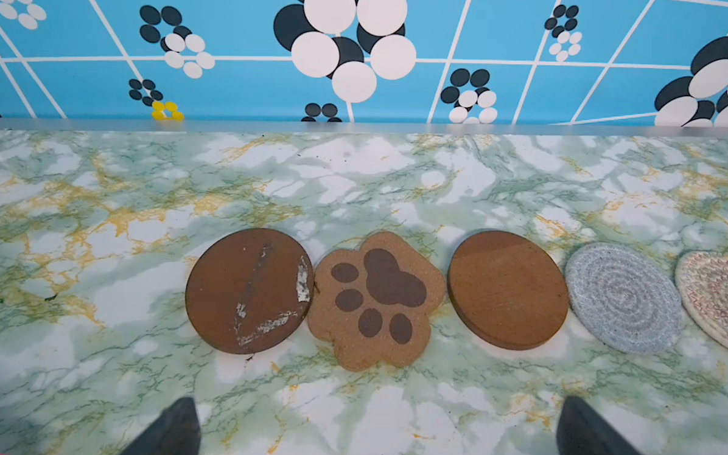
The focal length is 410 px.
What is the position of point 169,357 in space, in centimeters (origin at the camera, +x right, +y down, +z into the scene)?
(-16.1, 9.9, 35.3)

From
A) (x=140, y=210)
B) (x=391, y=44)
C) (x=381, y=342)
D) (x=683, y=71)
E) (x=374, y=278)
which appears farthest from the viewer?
(x=683, y=71)

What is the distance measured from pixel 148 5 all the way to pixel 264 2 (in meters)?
0.122

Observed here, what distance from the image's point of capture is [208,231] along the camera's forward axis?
0.421 m

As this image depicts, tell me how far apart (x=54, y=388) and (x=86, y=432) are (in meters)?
0.047

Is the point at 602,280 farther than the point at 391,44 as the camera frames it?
No

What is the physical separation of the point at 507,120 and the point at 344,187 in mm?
262

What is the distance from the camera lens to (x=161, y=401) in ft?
1.102

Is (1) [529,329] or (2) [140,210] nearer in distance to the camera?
(1) [529,329]

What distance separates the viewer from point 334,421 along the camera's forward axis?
1.084ft

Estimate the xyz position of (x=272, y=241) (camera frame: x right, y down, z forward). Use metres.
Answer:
(-0.088, 0.010, 0.403)

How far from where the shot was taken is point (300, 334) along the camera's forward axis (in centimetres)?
36.7

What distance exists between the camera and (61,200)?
436 mm

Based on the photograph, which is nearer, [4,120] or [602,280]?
[602,280]

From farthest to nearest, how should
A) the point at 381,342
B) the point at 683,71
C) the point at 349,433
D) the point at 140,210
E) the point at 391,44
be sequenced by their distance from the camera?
the point at 683,71 > the point at 391,44 > the point at 140,210 > the point at 381,342 > the point at 349,433

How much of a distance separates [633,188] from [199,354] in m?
0.492

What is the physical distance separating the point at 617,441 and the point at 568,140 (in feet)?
1.670

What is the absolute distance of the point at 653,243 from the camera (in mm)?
433

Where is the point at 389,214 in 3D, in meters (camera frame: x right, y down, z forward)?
(0.029, -0.016, 0.440)

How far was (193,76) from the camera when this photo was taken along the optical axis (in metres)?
0.486

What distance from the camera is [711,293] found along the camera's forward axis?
39.5cm

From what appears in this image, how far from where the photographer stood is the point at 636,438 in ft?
1.085

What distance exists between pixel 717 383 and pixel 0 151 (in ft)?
2.476
